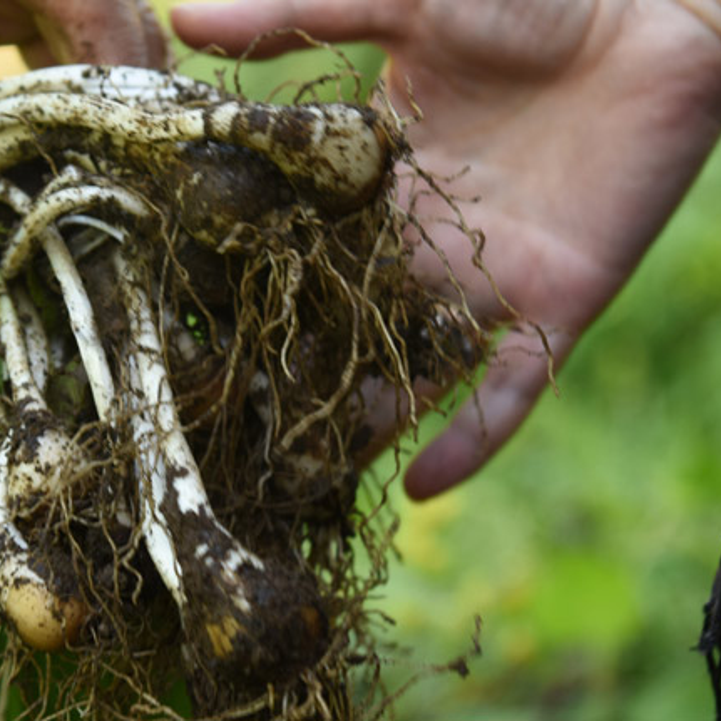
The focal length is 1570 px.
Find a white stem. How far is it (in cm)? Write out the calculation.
Position in the image: (164, 449)
Edges: (121, 251), (184, 603)
Size in pixels = sqrt((184 - 121)^2 + (603 - 251)^2) = 358 px
Real size ≈ 7.1 cm
Distance from the camera = focal length * real size / size in pixels = 1570 * 7.1 / 358 = 31.1 cm
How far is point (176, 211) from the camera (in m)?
0.319
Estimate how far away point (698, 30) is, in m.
0.407
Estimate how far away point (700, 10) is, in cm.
41.0
